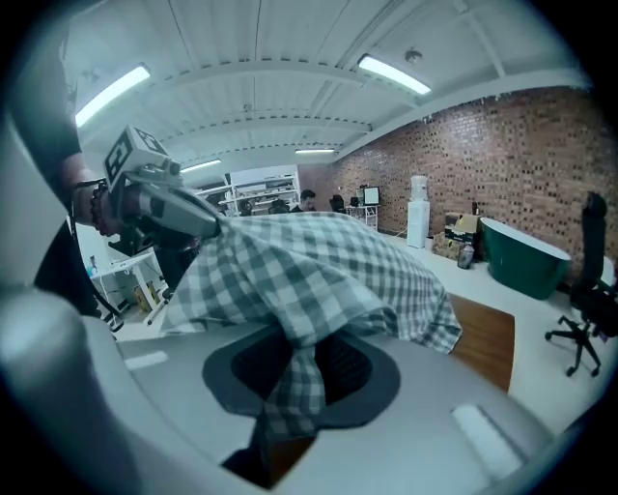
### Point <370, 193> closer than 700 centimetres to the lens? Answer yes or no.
yes

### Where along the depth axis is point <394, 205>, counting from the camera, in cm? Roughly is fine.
305

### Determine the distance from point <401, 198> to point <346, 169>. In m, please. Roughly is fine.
2.33

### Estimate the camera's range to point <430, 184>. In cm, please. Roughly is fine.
213

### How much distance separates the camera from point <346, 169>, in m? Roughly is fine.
4.49

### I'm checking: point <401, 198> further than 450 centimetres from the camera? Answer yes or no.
no

